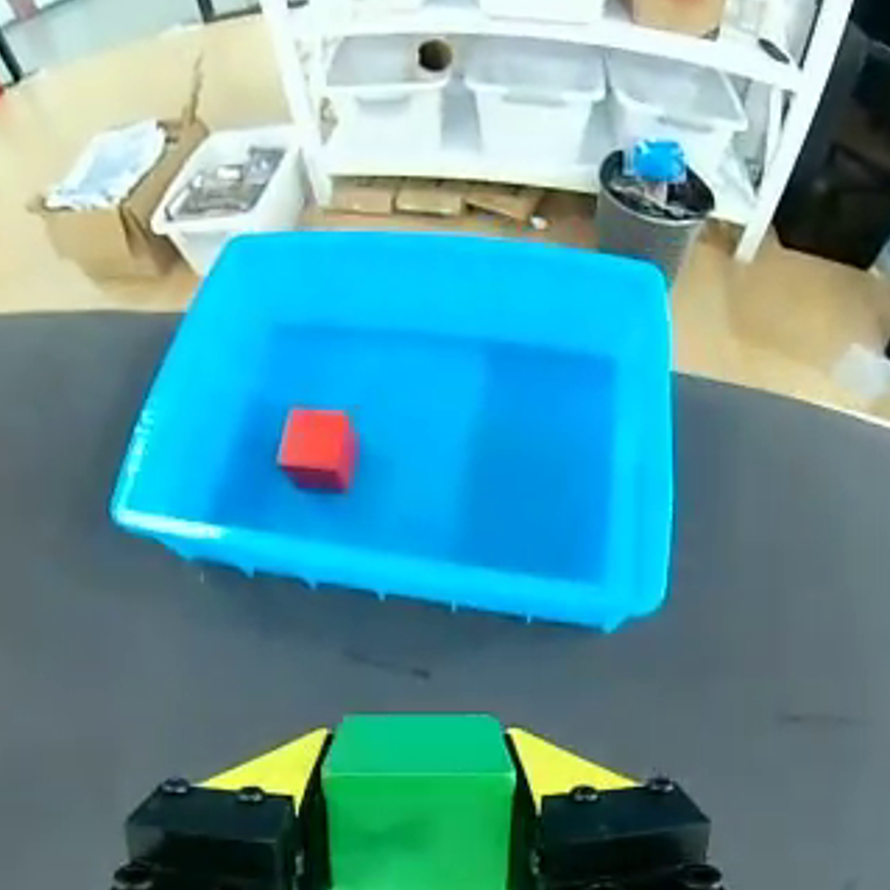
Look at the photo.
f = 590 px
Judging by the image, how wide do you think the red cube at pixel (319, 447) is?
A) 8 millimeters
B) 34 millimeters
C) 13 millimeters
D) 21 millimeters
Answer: B
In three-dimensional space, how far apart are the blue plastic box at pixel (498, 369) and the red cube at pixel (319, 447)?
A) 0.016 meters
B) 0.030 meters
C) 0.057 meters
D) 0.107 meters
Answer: D
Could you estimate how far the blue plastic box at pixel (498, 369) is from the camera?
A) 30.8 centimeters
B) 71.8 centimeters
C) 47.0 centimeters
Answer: A
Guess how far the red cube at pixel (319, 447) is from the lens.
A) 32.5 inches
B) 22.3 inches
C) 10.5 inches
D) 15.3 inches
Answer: C
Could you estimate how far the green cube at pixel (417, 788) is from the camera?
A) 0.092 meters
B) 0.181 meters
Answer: A
